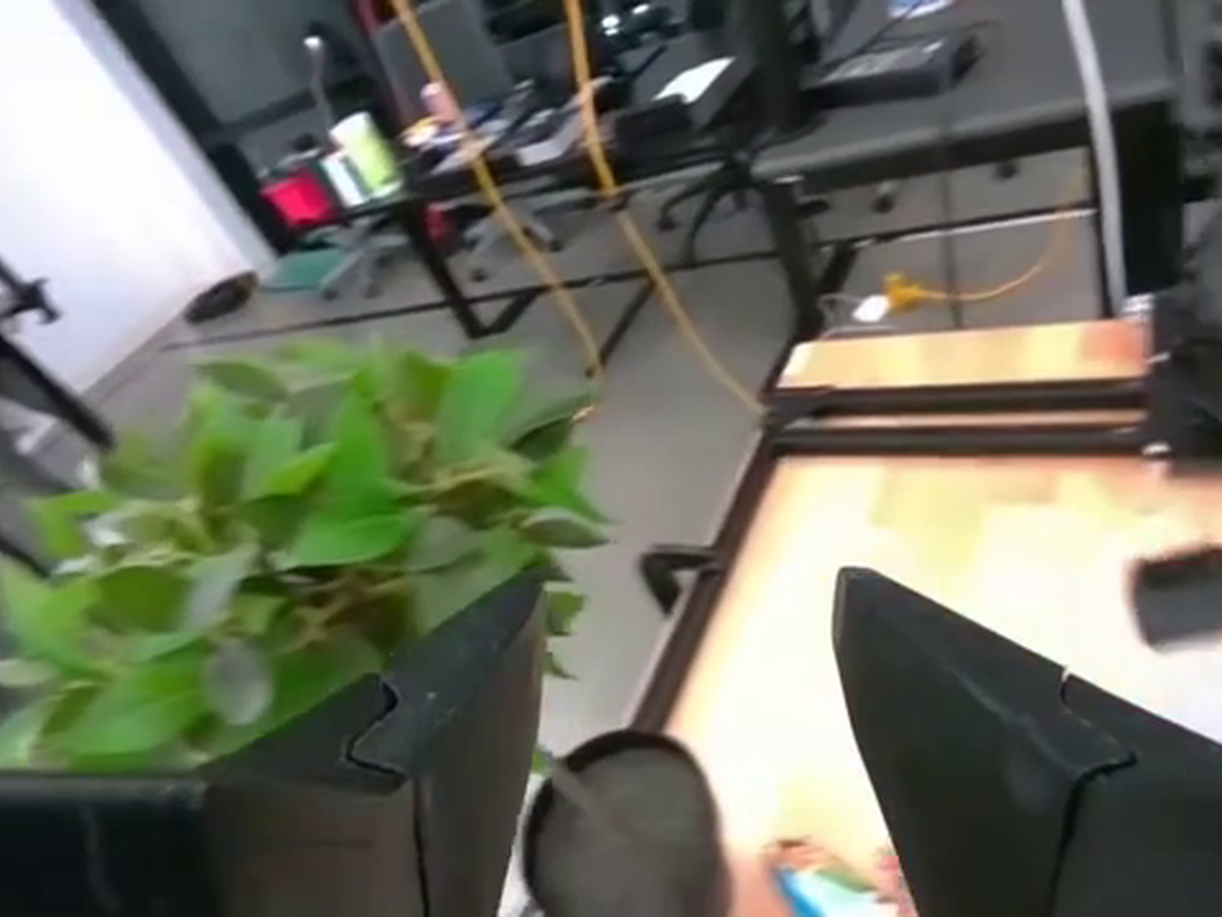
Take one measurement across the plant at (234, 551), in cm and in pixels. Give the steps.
Actual span: about 19.4 cm
Edge pixels: (10, 631), (572, 432)
Span in pixels = sqrt((572 - 10)^2 + (631 - 432)^2) = 596 px
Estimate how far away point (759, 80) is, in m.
1.004
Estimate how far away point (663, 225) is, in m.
4.004
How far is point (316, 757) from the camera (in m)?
0.061
